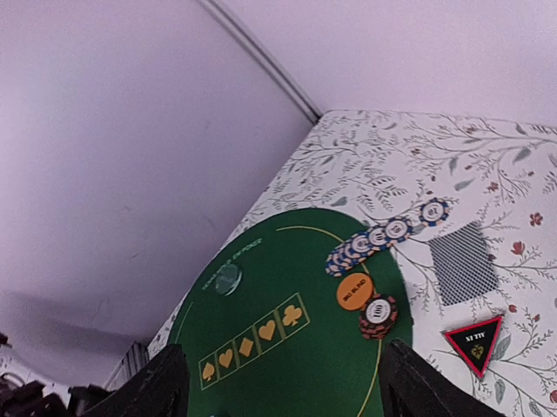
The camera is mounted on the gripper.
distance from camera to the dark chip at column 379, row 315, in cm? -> 28 cm
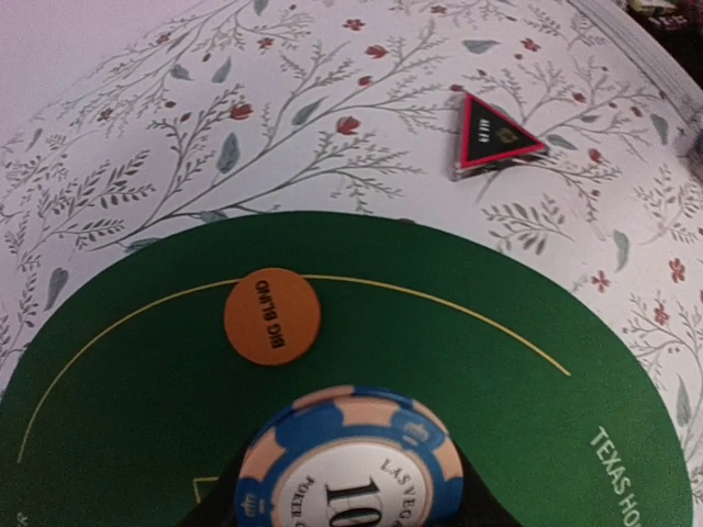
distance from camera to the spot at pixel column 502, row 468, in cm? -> 15 cm
